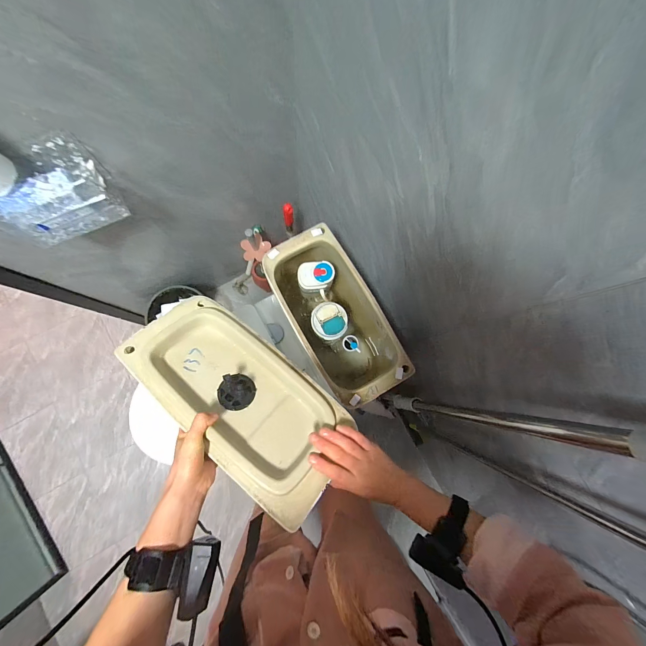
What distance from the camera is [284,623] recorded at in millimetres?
352

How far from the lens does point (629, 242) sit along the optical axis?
22.7cm

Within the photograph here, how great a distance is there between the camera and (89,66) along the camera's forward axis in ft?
1.373

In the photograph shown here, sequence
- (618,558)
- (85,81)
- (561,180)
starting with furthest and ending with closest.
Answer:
1. (618,558)
2. (85,81)
3. (561,180)

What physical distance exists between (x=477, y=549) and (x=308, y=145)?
0.804m

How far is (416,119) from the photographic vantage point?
0.357m

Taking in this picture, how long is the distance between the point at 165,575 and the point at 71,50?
679mm

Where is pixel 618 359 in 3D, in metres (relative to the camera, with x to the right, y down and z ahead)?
(0.299, 0.037, 0.293)

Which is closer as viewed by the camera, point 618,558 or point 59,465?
point 618,558

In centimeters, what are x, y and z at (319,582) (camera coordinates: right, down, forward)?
(-0.5, 35.7, 39.8)

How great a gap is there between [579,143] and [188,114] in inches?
24.09

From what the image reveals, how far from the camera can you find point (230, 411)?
458 mm

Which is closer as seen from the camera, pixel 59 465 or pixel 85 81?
pixel 85 81

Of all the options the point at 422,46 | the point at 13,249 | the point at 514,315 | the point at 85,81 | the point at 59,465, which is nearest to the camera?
the point at 422,46

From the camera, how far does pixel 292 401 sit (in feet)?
1.570

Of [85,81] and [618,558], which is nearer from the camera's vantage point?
[85,81]

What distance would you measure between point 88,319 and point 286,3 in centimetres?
138.9

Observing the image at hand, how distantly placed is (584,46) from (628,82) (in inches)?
1.54

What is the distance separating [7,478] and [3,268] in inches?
40.23

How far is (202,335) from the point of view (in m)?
0.506

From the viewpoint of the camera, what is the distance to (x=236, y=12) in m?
0.441

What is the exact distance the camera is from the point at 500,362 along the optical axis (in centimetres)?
46.1

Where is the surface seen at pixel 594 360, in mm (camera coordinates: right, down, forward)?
(294, 40, 313)
